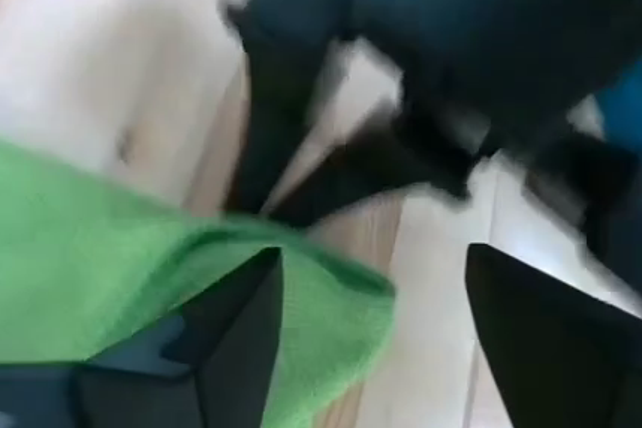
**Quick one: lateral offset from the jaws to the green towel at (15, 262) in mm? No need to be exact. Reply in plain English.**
Just about 95 mm to the left.

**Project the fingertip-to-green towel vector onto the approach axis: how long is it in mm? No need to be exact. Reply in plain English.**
Looks like 18 mm.

